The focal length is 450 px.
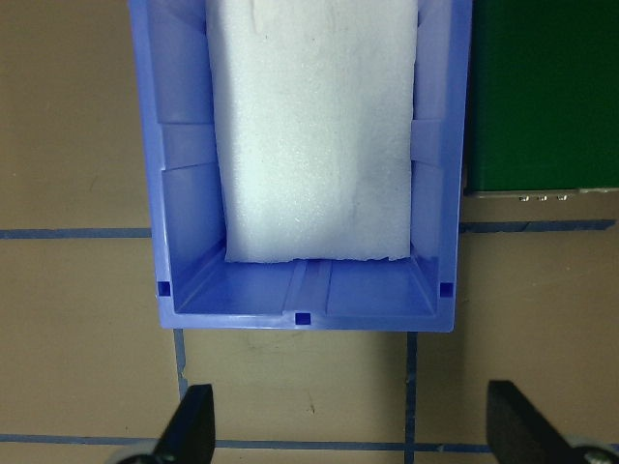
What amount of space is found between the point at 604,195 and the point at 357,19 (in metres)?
0.274

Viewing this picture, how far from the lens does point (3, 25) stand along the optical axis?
0.409 metres

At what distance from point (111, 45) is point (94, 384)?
347 millimetres

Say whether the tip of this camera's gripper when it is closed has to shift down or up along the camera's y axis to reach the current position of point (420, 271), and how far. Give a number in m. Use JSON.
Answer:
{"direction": "up", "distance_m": 0.027}

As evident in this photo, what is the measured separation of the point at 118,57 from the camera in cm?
40.9

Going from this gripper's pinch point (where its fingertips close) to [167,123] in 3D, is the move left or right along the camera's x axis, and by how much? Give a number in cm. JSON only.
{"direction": "left", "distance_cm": 10.9}

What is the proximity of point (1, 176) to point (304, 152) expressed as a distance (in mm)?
305

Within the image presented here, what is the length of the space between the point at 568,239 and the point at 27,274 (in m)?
0.536

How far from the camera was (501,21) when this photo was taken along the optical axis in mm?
319

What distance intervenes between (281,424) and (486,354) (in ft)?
0.739

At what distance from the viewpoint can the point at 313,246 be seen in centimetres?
40.3

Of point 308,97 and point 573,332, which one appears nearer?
point 308,97

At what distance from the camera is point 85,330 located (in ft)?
1.544

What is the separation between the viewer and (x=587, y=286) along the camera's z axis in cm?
42.8

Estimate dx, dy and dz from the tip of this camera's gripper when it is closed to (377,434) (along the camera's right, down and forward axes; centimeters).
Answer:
(5.7, 15.6, 31.6)

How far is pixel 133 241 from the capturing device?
44.6 cm

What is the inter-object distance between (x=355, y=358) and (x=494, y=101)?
275mm

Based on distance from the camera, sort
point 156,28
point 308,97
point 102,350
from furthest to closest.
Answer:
point 102,350, point 308,97, point 156,28

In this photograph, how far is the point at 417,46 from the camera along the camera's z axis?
35.9cm

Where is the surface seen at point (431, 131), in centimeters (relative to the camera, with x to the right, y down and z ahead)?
(7.9, -6.8, 29.7)

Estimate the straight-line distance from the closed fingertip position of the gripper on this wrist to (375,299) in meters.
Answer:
0.176

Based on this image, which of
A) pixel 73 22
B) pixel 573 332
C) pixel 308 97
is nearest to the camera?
pixel 308 97

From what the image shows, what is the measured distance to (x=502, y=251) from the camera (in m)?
0.426

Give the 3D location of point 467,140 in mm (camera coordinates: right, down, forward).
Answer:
(120, -72, 348)

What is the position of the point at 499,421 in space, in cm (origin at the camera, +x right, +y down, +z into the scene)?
(5.7, 5.7, 13.6)

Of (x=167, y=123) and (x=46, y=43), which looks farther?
(x=46, y=43)
